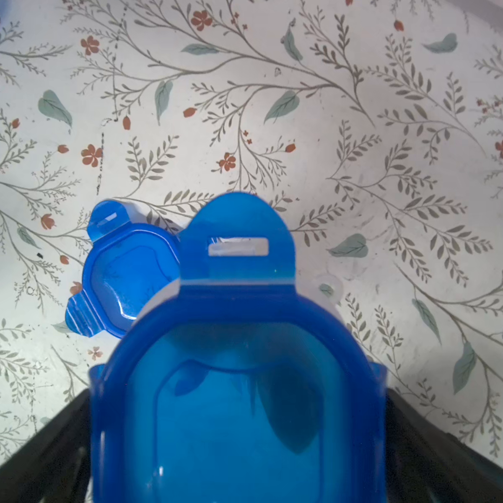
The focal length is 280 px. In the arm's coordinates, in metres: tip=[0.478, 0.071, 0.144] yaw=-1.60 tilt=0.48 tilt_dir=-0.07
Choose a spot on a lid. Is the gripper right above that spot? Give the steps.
Lid: pixel (130, 263)
Going straight down, the gripper lands at: (235, 316)
Gap right in the image ≈ -0.084 m
Gap up in the image ≈ 0.040 m
Image right, in the arm's axes = (cos(yaw), sin(yaw)) = (cos(-1.60), sin(-1.60)) = (-0.029, -1.000)
Image up, in the arm's axes = (-sin(yaw), cos(yaw)) = (1.000, -0.029)
Move = gap right × image right + gap up × image up = -0.084 × (-0.029, -1.000) + 0.040 × (1.000, -0.029) = (0.042, 0.083) m
Target = tip + move = (0.478, 0.071) + (0.042, 0.083) = (0.520, 0.154) m
Distance to move = √(0.042² + 0.083²) = 0.093 m
Lined up (within 0.02 m)? 0.093 ≥ 0.02, so no
